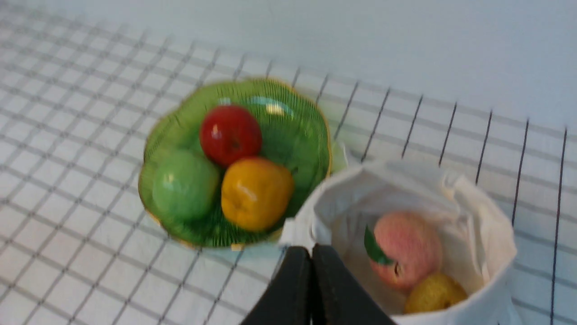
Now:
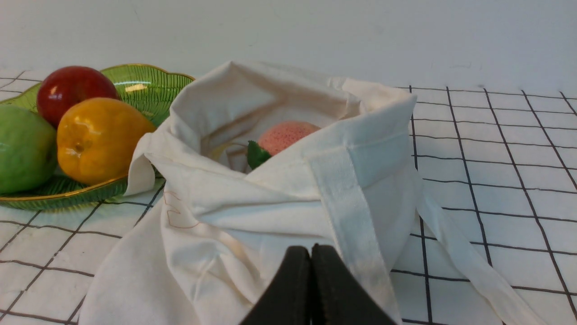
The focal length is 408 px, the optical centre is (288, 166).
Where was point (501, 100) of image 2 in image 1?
out of view
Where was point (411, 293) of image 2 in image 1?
out of view
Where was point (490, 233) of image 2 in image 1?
out of view
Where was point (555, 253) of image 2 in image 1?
out of view
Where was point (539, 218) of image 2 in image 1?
out of view
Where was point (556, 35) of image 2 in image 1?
out of view
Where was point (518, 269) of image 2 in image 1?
out of view
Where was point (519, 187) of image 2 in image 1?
out of view
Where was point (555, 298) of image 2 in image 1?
out of view
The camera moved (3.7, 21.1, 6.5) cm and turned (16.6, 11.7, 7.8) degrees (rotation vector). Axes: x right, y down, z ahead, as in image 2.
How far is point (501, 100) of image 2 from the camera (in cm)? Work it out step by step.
Same point in image 1: out of view, so can't triangulate
Depth ≈ 53.5 cm
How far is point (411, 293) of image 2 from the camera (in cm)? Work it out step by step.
Same point in image 1: out of view, so can't triangulate
Depth ≈ 29.1 cm
